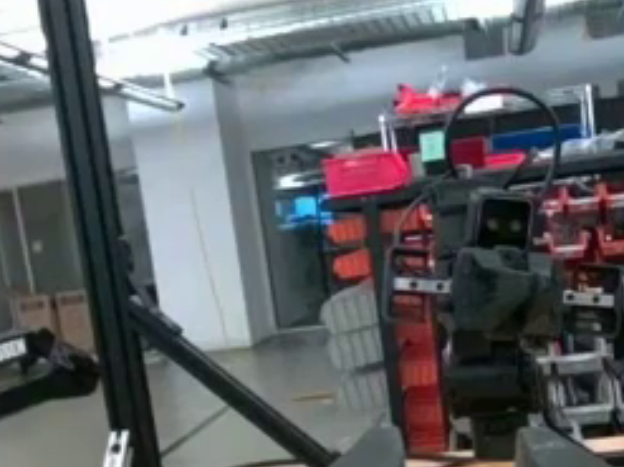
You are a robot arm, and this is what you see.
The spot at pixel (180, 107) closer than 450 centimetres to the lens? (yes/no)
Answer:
No.
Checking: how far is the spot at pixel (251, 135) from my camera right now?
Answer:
Measured from the camera, the spot at pixel (251, 135) is 583 centimetres away.
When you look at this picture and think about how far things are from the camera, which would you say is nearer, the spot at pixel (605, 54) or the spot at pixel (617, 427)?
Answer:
Between the spot at pixel (617, 427) and the spot at pixel (605, 54), the nearer to the camera turns out to be the spot at pixel (617, 427).
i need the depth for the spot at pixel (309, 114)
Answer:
The spot at pixel (309, 114) is at a depth of 574 centimetres.
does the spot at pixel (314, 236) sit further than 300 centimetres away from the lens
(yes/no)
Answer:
Yes.
